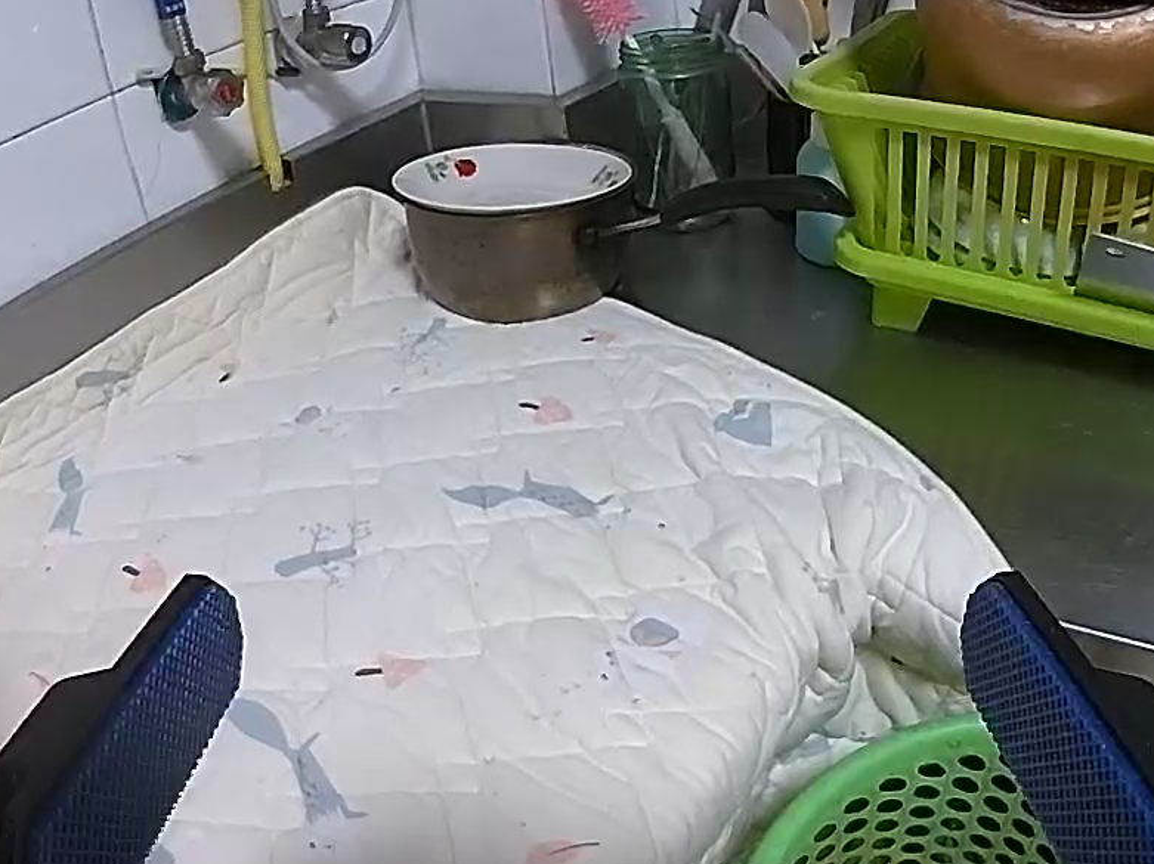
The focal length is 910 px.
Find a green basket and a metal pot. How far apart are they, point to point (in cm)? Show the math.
Green basket: pixel (930, 801), depth ≈ 42.8 cm
Metal pot: pixel (519, 235), depth ≈ 64.0 cm
Difference across the image ≈ 40.3 cm
Depth difference = 64.0 - 42.8 = 21.2 cm
Total distance = sqrt(difference across the image^2 + depth difference^2) = sqrt(40.3^2 + 21.2^2) = 45.5 cm
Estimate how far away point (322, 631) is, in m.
0.430
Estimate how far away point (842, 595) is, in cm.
43.1
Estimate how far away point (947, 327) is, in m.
0.628
